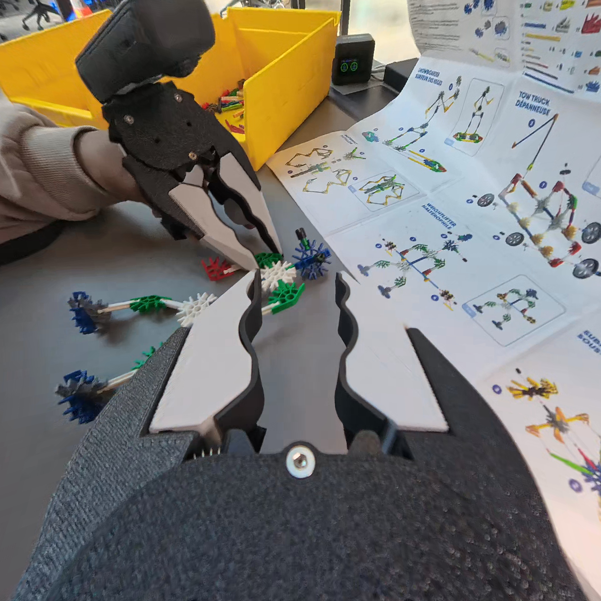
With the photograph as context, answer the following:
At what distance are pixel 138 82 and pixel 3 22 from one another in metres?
6.172

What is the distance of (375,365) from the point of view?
7.9cm

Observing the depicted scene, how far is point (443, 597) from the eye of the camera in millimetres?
37

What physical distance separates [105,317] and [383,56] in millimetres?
3359

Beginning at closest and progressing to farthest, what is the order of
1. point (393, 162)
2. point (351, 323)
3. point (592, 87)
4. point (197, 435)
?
point (197, 435)
point (351, 323)
point (592, 87)
point (393, 162)

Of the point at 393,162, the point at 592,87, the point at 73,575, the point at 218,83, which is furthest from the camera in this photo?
the point at 218,83

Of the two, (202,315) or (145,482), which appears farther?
(202,315)

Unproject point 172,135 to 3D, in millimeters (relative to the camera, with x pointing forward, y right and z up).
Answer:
(193, -98, 126)

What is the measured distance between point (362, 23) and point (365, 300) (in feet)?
14.548

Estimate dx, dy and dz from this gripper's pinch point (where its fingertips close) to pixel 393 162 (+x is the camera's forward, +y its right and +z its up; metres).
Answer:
(0.185, 0.125, 0.170)

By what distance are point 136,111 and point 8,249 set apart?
0.239m

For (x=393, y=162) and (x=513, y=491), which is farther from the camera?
(x=393, y=162)

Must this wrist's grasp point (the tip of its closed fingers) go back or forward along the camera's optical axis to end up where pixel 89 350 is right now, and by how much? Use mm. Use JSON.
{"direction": "forward", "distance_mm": 69}

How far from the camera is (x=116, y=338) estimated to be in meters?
0.226

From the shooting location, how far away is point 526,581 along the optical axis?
3.8cm

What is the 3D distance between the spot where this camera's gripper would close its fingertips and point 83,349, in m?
0.212

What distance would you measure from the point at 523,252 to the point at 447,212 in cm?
8.4

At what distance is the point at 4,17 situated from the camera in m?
3.508

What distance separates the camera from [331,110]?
1.436 feet

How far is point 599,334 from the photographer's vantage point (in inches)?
7.99

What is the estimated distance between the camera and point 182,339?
0.088 meters

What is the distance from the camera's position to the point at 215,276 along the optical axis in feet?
0.817

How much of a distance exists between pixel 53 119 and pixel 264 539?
61.1 centimetres

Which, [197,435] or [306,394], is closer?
[197,435]

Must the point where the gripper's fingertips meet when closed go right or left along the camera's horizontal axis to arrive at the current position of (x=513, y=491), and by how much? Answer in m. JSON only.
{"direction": "right", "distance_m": 0.043}

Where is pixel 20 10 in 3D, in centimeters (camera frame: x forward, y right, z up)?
(356.1, -395.4, 409.5)

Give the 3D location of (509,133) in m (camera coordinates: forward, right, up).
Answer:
(0.259, 0.215, 0.172)
